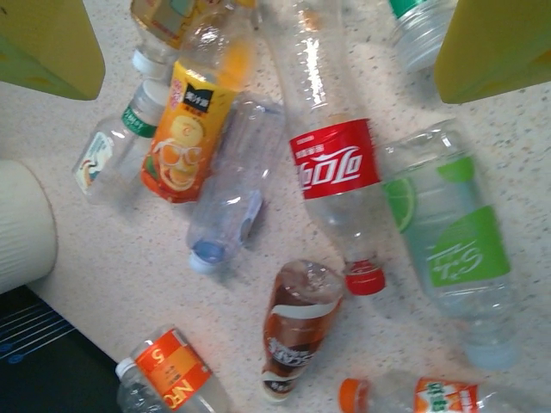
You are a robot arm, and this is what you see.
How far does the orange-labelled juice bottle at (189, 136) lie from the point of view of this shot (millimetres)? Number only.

294

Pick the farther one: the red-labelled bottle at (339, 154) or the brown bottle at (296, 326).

brown bottle

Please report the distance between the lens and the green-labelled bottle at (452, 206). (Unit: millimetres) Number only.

195

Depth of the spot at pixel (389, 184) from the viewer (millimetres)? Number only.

214

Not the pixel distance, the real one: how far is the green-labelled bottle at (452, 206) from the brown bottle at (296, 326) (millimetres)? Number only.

147

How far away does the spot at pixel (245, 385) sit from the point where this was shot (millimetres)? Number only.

398

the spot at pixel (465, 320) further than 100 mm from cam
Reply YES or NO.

YES

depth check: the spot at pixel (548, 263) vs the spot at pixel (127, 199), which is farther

spot at pixel (127, 199)

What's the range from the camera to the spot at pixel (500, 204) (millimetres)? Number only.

230

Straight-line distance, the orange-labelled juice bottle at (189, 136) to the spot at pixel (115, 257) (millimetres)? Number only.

280

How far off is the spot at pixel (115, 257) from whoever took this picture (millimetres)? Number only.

484

